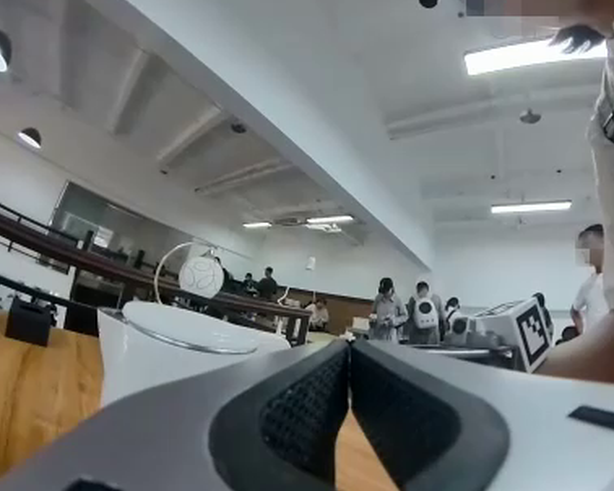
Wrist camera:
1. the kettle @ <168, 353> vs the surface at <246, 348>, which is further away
the surface at <246, 348>
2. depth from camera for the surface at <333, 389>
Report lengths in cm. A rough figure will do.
9 centimeters
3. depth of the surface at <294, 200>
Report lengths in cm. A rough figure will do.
586 centimeters
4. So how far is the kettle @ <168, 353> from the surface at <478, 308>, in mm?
5033 millimeters
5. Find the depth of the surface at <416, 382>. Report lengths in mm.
70 millimeters
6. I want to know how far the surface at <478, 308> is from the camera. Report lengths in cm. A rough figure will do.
385 centimeters
